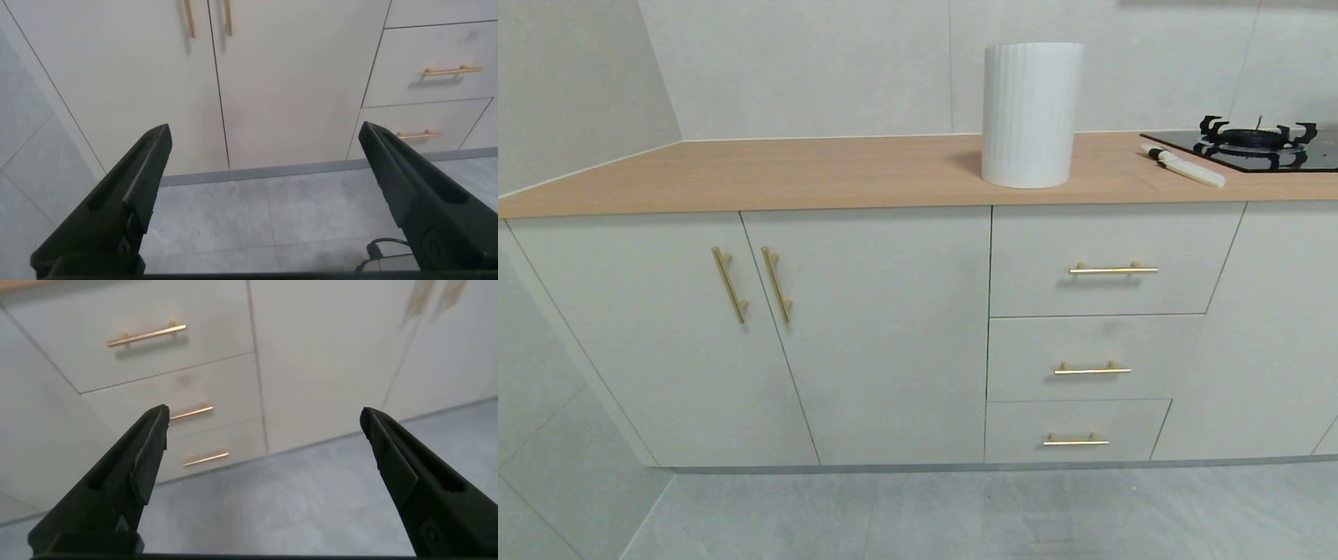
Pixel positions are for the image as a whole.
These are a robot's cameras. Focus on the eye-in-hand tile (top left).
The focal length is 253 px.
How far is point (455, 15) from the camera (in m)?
0.60
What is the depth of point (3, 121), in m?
0.51
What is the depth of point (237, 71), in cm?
64.3
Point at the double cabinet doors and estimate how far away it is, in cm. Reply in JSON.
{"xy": [296, 70], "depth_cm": 65.6}
